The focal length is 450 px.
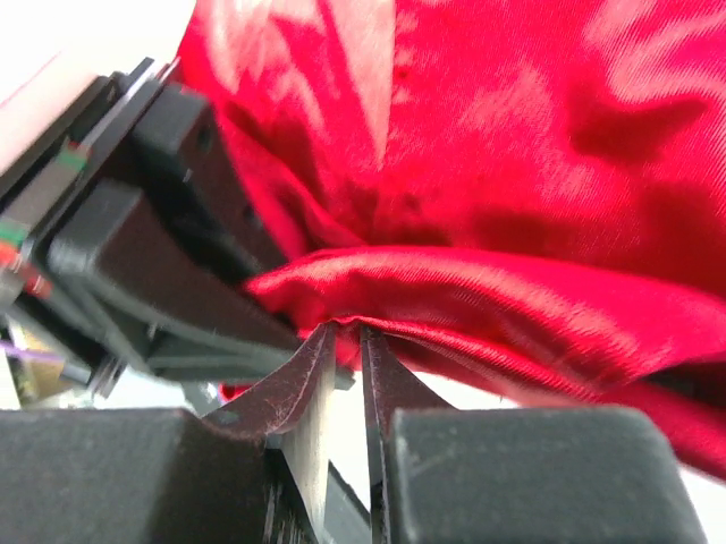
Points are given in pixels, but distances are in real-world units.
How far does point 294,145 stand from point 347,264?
0.271 feet

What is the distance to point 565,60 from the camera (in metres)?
0.11

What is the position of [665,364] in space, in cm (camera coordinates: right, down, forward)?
(6.6, 2.0, 9.7)

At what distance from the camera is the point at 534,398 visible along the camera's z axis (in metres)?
0.12

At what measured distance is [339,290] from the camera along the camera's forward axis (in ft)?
0.47

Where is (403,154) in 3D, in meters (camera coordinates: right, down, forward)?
(0.013, -0.041, 0.153)

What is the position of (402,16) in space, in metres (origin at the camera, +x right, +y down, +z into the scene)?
(0.011, -0.082, 0.140)

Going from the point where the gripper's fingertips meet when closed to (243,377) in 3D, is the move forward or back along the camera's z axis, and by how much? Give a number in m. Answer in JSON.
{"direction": "forward", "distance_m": 0.024}

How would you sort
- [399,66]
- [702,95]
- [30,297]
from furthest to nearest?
[399,66] > [30,297] > [702,95]

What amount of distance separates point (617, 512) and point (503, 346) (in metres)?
0.09

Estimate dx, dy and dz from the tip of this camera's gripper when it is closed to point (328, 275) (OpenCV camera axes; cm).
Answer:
(-0.6, -1.9, -0.6)

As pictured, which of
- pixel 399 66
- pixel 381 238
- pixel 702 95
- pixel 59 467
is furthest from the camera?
pixel 381 238

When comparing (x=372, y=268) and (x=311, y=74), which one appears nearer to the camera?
(x=372, y=268)

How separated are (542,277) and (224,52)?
19.0 cm

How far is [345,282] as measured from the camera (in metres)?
0.14

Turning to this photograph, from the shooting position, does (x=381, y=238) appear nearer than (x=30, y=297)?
No

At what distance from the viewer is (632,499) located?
30mm

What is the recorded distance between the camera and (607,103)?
0.11 metres

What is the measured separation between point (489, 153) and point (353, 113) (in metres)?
0.06

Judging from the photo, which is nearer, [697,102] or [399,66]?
[697,102]

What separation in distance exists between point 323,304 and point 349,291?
1.6 centimetres

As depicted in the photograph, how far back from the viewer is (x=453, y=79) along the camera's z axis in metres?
0.13

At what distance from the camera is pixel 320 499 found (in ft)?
0.36

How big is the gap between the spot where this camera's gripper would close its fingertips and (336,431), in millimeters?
105

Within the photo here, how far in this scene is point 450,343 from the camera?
0.12 m

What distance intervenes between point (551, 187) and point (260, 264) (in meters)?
0.10

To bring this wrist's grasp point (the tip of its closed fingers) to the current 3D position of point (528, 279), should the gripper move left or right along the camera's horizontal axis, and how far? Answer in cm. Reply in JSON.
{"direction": "right", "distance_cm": 4.6}
